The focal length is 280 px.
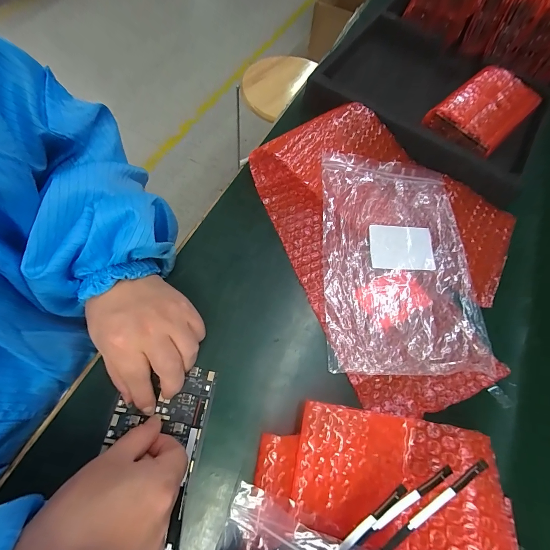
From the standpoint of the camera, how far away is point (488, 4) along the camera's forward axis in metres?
0.403

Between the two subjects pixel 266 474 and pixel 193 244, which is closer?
pixel 266 474

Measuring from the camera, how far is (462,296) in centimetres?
28.7

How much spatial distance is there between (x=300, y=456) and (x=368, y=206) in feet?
0.832

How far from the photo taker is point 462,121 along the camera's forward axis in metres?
0.340

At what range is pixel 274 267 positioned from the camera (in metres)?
0.301

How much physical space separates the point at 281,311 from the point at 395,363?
11.5 cm

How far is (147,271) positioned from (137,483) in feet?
0.499

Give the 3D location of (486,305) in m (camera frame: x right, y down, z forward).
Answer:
(0.220, 0.032, 0.297)

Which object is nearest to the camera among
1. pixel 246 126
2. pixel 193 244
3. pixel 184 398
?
pixel 184 398

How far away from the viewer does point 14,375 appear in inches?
7.84

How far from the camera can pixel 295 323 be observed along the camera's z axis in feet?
0.902

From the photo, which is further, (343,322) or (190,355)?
(343,322)

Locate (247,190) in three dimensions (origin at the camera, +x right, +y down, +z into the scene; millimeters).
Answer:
(-32, -98, 332)

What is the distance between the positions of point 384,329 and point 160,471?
0.216 meters

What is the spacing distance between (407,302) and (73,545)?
0.961 ft

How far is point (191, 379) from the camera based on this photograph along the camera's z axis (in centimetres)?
24.8

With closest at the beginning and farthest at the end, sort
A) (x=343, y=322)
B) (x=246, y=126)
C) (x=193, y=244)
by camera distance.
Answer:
1. (x=343, y=322)
2. (x=193, y=244)
3. (x=246, y=126)

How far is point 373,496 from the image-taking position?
8.28 inches

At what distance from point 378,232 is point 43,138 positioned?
1.001ft

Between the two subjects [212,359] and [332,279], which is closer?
[212,359]

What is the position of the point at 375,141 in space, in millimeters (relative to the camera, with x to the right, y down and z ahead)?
(122, -162, 345)

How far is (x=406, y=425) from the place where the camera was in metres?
0.225
